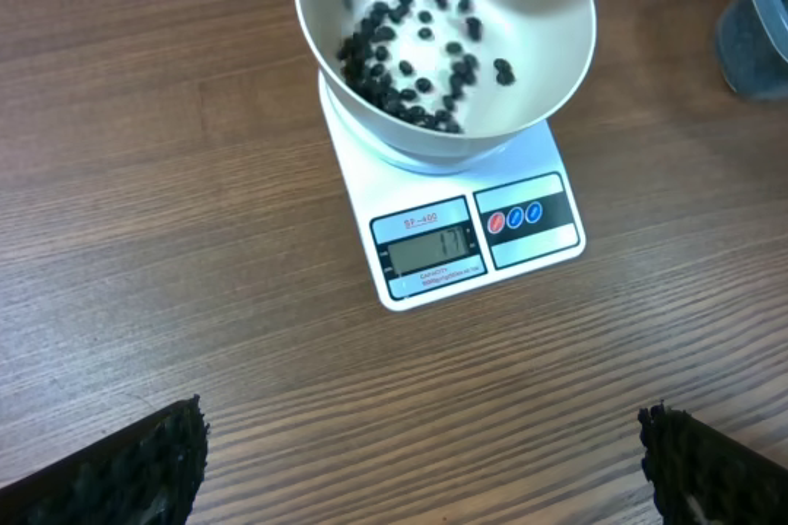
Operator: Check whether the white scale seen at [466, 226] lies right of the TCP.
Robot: yes
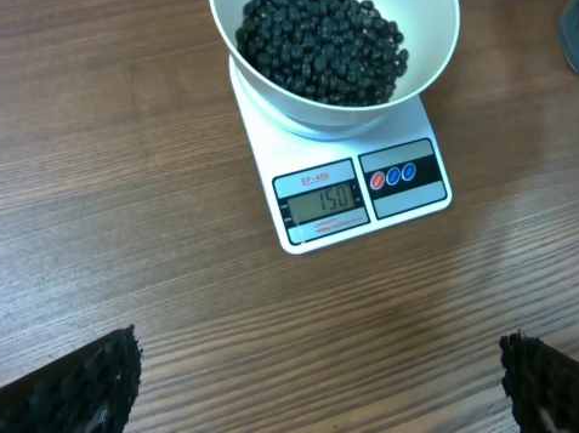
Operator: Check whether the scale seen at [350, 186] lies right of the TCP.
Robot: yes
